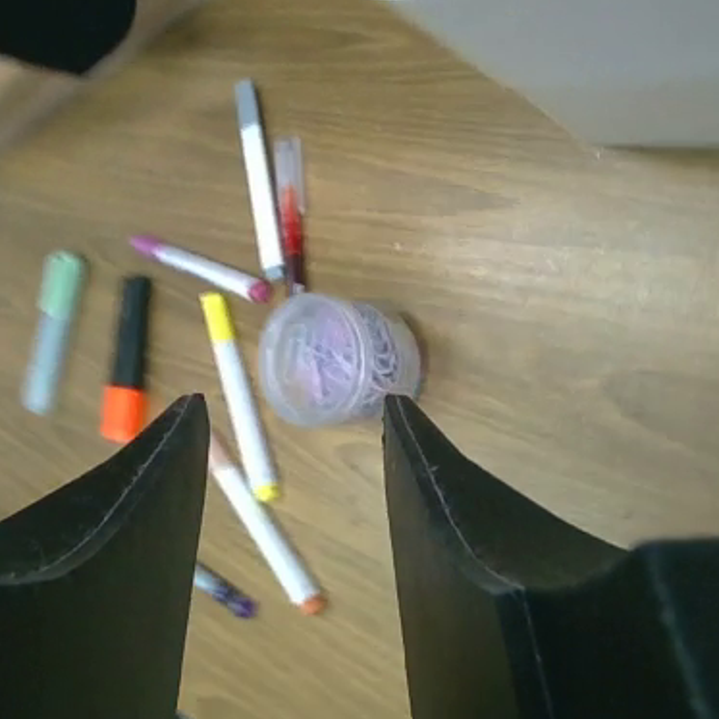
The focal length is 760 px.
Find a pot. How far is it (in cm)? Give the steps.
Pixel: (336, 361)
Edge pixels: (259, 359), (421, 359)
Size in pixels = 421 - 259 = 162 px
Real size: about 7.3 cm
Distance from the camera = focal length * real size / size in pixels = 760 * 7.3 / 162 = 34.2 cm
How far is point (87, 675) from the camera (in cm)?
7.3
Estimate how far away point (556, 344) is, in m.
0.318
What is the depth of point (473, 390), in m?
0.339
